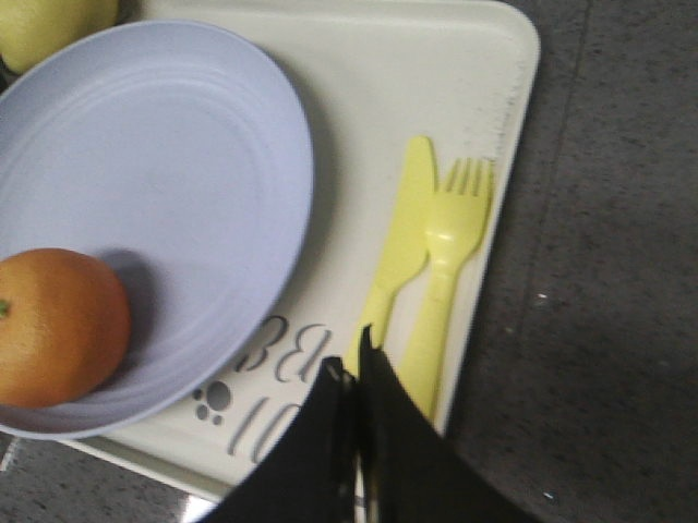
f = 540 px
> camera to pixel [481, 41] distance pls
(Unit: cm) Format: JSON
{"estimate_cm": 26.8}
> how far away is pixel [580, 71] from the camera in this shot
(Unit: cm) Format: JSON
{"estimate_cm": 25.5}
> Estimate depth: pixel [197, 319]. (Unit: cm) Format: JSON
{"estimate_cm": 26.4}
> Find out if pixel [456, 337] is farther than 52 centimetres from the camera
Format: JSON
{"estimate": false}
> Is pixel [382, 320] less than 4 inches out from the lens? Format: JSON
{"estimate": false}
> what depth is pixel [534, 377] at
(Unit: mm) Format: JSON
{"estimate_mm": 219}
